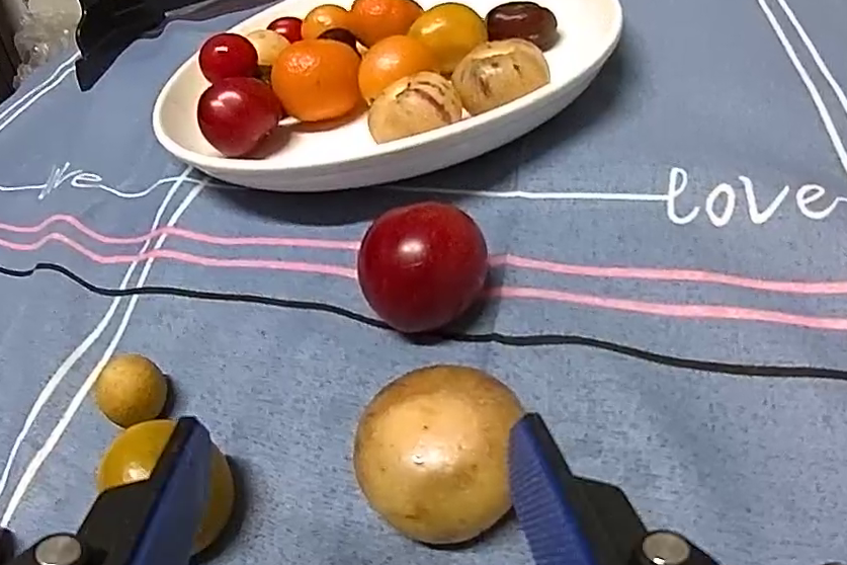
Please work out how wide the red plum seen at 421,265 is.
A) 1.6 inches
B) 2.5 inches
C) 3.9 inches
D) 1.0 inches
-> A)
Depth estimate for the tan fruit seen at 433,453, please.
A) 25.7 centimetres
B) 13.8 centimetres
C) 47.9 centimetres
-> B)
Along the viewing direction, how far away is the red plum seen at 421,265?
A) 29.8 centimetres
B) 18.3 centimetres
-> B)
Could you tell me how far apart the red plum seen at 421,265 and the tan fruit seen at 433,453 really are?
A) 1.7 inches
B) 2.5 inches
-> B)
